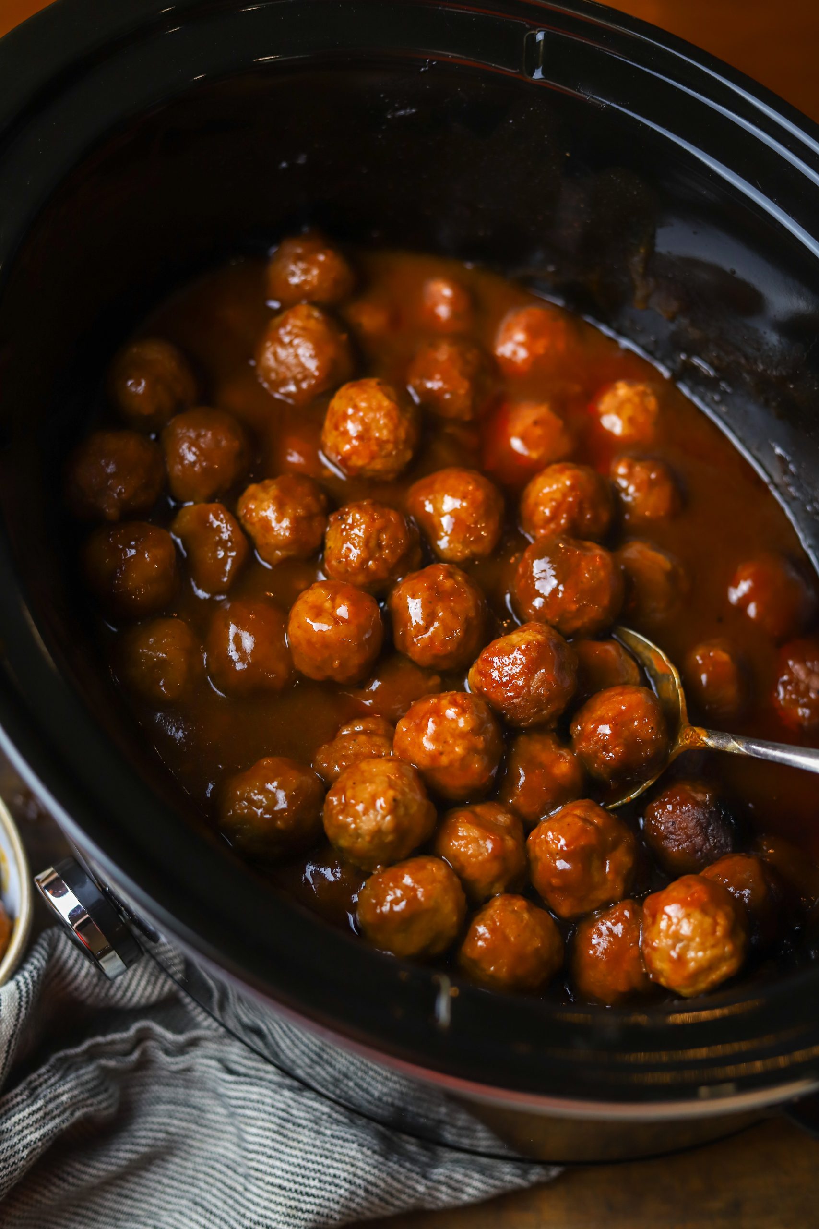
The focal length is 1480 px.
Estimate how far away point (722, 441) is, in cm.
48.0
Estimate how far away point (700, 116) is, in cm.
41.7
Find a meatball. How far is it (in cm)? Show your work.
Location: (693, 935)
Opposite edges: (688, 997), (697, 875)
Size in pixels = √((697 - 688)² + (997 - 875)²) = 122 px
Actual size ≈ 3.1 cm
Distance from the camera = focal length × actual size / size in pixels = 1480 × 3.1 / 122 = 37.6 cm
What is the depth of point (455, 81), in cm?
42.8
